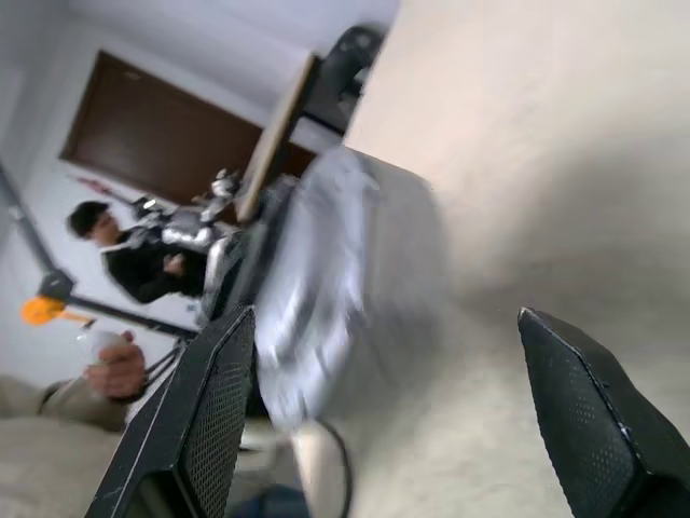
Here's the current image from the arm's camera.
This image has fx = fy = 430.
**Question:** Give me the depth of point column 587, row 344. Measure in cm. Answer in JSON.
**Answer:** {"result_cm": 8.1}

**Question:** Compared with point column 353, row 448, is point column 543, row 262 closer to the camera? Answer in JSON.
**Answer:** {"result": true}

**Question:** Report the depth value at point column 525, row 345. Measure in cm. Answer in JSON.
**Answer:** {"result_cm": 10.3}

